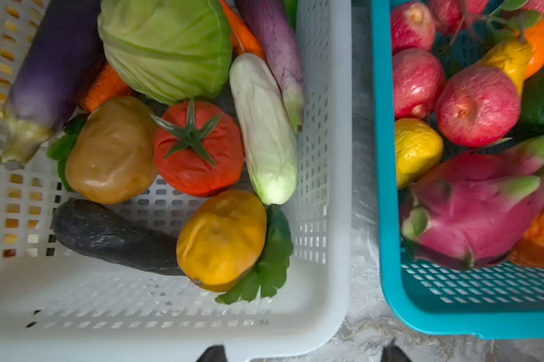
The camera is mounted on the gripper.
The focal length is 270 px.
A gripper closing on the red tomato located at column 201, row 179 needs an opening of about 2.6 inches.
The white basket located at column 29, row 306 appears at a camera distance of 7.3 inches.
The camera is separated from the red tomato located at column 201, row 179 by 8.1 inches.
The camera is separated from the cabbage located at column 163, row 25 by 7.3 inches.
